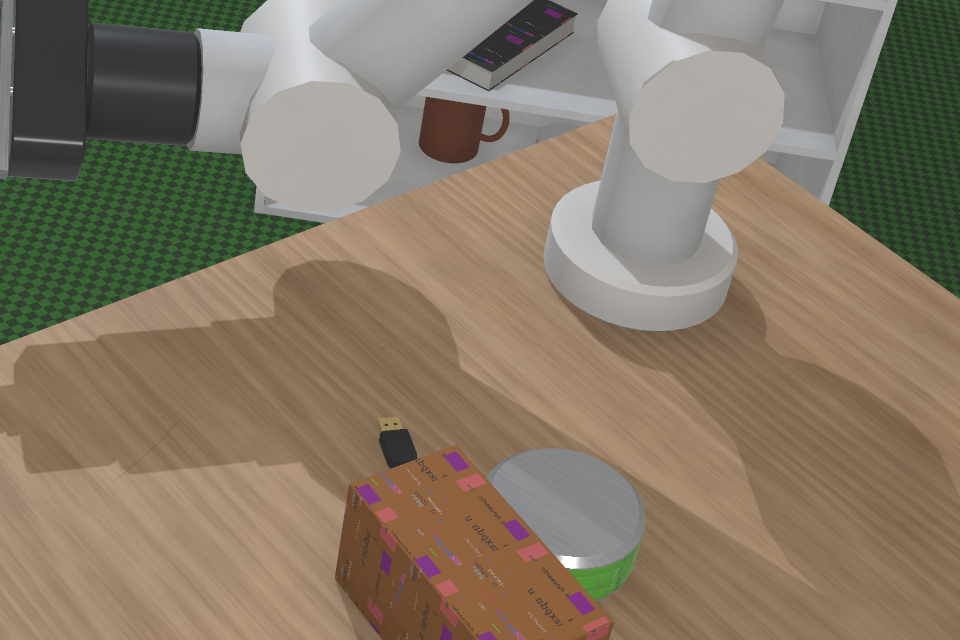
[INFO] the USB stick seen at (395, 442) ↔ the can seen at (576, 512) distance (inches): 5
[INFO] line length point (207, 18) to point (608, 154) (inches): 76
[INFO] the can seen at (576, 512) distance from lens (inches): 37
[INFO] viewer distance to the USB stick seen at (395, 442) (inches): 39
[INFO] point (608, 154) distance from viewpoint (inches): 44
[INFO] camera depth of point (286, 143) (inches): 40
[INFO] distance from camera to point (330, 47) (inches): 40
